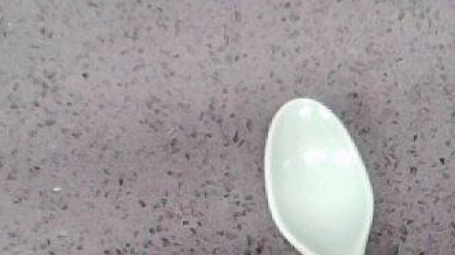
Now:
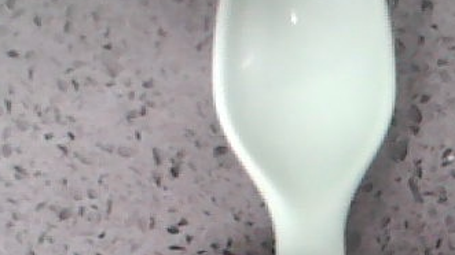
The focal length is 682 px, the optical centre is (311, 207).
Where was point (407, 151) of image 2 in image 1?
[398, 251]
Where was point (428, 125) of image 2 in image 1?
[410, 237]
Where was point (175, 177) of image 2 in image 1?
[259, 254]
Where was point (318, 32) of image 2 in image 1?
[353, 178]
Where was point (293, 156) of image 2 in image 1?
[334, 245]
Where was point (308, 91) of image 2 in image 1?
[346, 209]
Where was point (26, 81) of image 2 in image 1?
[177, 190]
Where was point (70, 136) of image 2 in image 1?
[199, 224]
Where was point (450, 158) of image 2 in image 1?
out of view
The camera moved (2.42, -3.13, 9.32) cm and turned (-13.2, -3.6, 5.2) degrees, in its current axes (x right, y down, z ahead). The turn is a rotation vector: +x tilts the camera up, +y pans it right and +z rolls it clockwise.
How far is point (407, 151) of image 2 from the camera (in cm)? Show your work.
Match in image 1: (398, 251)
Lens distortion: small
Without the rotation = (398, 251) rotated by (13.2, 3.6, -5.2) degrees = (440, 82)
Disparity in y = 82 - 151 = -69 px
Pixels from centre = 82 - 207 = -125 px
Depth = (focal length × move down - pixels from centre × move ahead) / disparity = (682 × (-3.13) - (-125) × 9.32) / (-69) = (-2134.66 - (-1165)) / (-69) = -969.66 / (-69) = 14.1 cm
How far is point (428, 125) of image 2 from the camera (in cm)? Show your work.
Match in image 1: (410, 237)
Lens distortion: small
Without the rotation = (410, 237) rotated by (13.2, 3.6, -5.2) degrees = (452, 66)
Disparity in y = 66 - 125 = -59 px
Pixels from centre = 66 - 207 = -141 px
Depth = (focal length × move down - pixels from centre × move ahead) / disparity = (682 × (-3.13) - (-141) × 9.32) / (-59) = (-2134.66 - (-1314.12)) / (-59) = -820.54 / (-59) = 13.9 cm
